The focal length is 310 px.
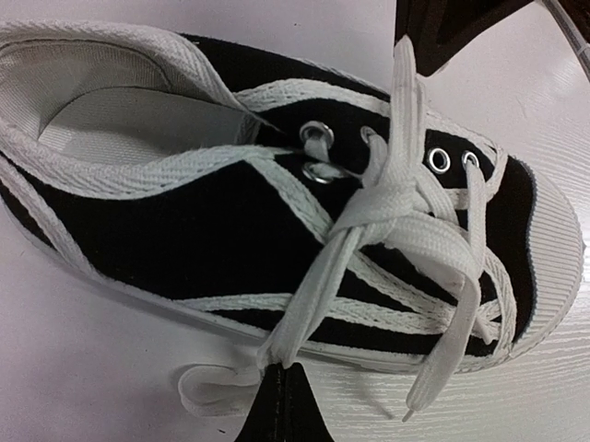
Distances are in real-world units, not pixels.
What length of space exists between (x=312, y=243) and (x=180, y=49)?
0.182ft

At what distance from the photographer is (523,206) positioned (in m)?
0.10

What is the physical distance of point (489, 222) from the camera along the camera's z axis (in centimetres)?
9.1

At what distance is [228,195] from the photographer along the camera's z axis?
6.4 centimetres

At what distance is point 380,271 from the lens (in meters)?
0.08

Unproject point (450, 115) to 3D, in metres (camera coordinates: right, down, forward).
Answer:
(0.094, -0.058, 0.157)

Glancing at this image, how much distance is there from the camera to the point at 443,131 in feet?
0.30

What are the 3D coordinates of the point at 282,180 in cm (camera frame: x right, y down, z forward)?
(-0.1, -0.8, 6.7)

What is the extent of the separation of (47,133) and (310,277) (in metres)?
0.11

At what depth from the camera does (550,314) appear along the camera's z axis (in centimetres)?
8.6

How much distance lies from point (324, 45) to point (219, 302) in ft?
0.52

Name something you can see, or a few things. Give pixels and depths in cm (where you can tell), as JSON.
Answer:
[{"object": "crossed knot", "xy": [387, 198], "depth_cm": 6.6}, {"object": "folded white lace", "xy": [313, 295]}]

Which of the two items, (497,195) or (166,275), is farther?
(497,195)

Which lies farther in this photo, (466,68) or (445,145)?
(466,68)

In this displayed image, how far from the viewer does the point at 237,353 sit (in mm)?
112

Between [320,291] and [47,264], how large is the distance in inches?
4.93

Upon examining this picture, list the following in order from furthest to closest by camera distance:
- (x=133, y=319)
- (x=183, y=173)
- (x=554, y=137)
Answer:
(x=554, y=137), (x=133, y=319), (x=183, y=173)

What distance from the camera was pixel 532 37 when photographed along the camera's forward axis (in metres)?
0.21
